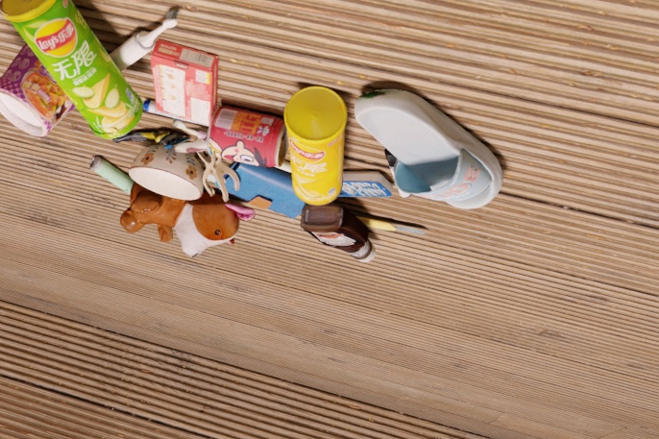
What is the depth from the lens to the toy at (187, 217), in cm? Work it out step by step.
Edge pixels: (129, 196), (235, 237)
Actual size parallel to the image plane ≈ 18.5 cm
Apparent size = √((235 − 129)² + (237 − 196)²) = 114 px
Focal length ≈ 880 px
Depth = focal length × actual size ÷ apparent size = 880 × 18.5 ÷ 114 = 142.8 cm
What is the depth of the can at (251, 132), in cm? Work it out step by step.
Edge pixels: (209, 131), (285, 146)
Actual size parallel to the image plane ≈ 9.9 cm
Apparent size = √((285 − 209)² + (146 − 131)²) = 77 px
Depth = focal length × actual size ÷ apparent size = 880 × 9.9 ÷ 77 = 113.1 cm
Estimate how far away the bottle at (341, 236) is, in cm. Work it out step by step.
Edge pixels: (300, 215), (374, 250)
Actual size parallel to the image plane ≈ 12.4 cm
Apparent size = √((374 − 300)² + (250 − 215)²) = 82 px
Depth = focal length × actual size ÷ apparent size = 880 × 12.4 ÷ 82 = 133.1 cm
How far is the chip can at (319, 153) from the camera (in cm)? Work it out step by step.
Edge pixels: (315, 86), (315, 205)
Actual size parallel to the image plane ≈ 14.8 cm
Apparent size = 205 − 86 = 119 px
Depth = focal length × actual size ÷ apparent size = 880 × 14.8 ÷ 119 = 109.4 cm
